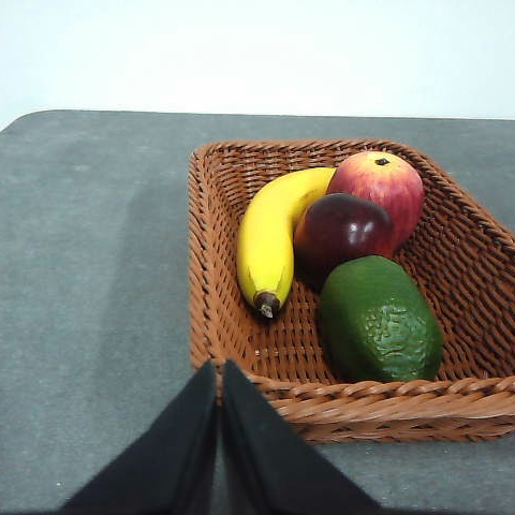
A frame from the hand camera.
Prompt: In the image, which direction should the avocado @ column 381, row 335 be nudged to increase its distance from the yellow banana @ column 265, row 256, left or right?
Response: Right.

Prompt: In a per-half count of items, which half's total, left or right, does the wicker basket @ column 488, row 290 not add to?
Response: Left.

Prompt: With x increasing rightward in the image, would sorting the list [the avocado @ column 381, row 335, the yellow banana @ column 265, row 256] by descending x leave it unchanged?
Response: Yes.

